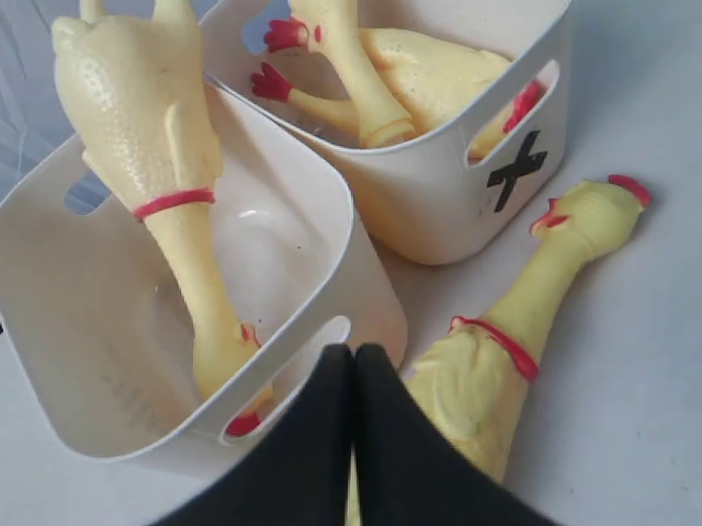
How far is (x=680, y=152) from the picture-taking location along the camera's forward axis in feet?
1.223

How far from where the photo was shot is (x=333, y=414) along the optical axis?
0.283ft

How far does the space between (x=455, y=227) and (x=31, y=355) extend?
249mm

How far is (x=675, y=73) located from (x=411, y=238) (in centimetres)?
24.6

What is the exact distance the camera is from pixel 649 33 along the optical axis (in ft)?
1.444

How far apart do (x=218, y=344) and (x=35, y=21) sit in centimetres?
38.0

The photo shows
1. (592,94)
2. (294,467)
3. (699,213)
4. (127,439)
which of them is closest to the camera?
(294,467)

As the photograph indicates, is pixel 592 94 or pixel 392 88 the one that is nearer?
pixel 392 88

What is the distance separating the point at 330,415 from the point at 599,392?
0.894 ft

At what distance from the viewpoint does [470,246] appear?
361 millimetres

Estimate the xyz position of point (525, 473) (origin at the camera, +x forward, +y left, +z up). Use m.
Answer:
(0.300, -0.097, -0.130)

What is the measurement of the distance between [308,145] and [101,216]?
201mm

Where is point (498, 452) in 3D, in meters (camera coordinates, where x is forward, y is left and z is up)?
(0.258, -0.071, -0.101)

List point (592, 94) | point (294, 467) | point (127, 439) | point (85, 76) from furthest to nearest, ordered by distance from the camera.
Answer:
point (592, 94) → point (85, 76) → point (127, 439) → point (294, 467)

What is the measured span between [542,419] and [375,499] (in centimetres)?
27.5

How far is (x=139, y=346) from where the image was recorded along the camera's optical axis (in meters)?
0.412

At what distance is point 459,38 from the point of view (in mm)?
420

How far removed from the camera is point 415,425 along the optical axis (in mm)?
83

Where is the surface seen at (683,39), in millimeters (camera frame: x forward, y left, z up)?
(425, -260, 155)

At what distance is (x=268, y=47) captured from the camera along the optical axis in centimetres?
44.3

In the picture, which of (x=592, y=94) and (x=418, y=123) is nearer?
(x=418, y=123)

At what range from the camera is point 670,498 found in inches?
10.71
